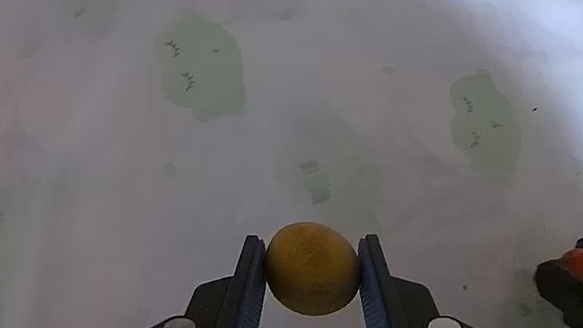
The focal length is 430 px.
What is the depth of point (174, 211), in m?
0.17
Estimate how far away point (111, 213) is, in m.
0.16
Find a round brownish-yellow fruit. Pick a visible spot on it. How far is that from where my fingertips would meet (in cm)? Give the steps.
Where the fingertips would meet: pixel (311, 250), depth ≈ 13.1 cm
Round brownish-yellow fruit: pixel (309, 262), depth ≈ 11.1 cm
Ahead = object depth - fingertip depth = 11.1 - 13.1 = -2.0 cm
Right of the fingertips ≈ 0.0 cm
Down from the fingertips ≈ -0.2 cm
Straight-line distance = √(ahead² + right² + down²) = √((-2.0)² + 0.0² + (-0.2)²) = 2.0 cm
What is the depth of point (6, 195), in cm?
15.7
